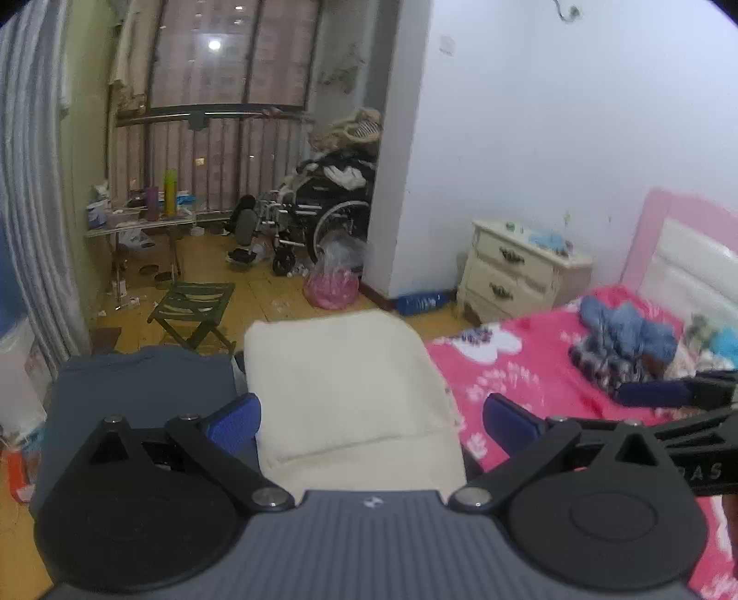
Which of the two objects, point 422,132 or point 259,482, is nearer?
point 259,482

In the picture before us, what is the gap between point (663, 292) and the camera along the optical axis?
1072mm

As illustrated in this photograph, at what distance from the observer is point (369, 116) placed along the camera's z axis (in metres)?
1.62

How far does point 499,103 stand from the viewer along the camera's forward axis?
1439mm

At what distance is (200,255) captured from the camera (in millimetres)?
2124

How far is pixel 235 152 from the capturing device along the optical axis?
2.44 m

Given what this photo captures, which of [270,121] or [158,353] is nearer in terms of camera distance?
[158,353]

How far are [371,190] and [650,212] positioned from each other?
56.10 inches

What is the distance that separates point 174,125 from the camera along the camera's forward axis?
2.07 m

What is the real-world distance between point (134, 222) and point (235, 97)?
1.71 m

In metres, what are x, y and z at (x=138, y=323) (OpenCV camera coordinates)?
(-1.116, 0.028, 1.373)

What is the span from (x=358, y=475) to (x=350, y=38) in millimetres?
2857

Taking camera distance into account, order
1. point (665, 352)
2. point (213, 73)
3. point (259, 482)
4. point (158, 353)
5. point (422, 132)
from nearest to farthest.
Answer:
1. point (259, 482)
2. point (158, 353)
3. point (665, 352)
4. point (422, 132)
5. point (213, 73)

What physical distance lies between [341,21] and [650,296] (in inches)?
115.36

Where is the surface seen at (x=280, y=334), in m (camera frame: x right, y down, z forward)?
(-0.110, 0.020, 0.401)

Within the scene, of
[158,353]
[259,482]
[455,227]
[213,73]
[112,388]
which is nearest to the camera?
[259,482]

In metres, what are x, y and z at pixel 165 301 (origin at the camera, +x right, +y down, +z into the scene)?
(-0.766, -0.062, 1.109)

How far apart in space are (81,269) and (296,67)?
240.8 cm

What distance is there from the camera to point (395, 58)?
1.34 m

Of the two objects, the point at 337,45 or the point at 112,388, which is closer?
the point at 112,388

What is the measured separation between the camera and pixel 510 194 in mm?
1752

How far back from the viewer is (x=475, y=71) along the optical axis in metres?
1.31

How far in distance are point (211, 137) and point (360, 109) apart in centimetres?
139.9
